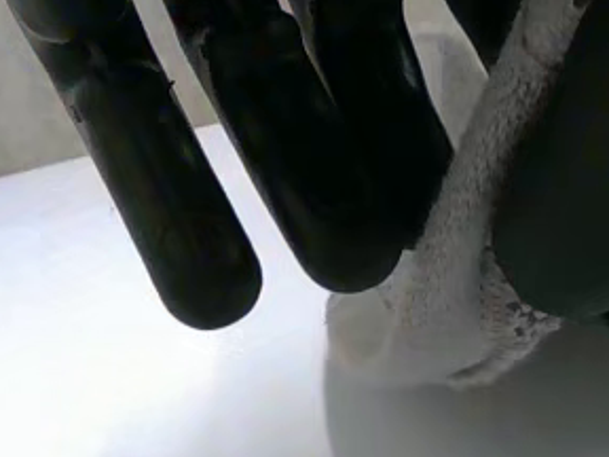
Guess how far pixel (x=94, y=333) is from the lens. Report lengths in cm. No need to be exact.
40
Guess how far pixel (x=47, y=149) is from the lens. Report lengths in cm. No need to be exact.
68
Guess how far pixel (x=176, y=409) is from the lens. Report lengths in cm. No need to be exact.
32
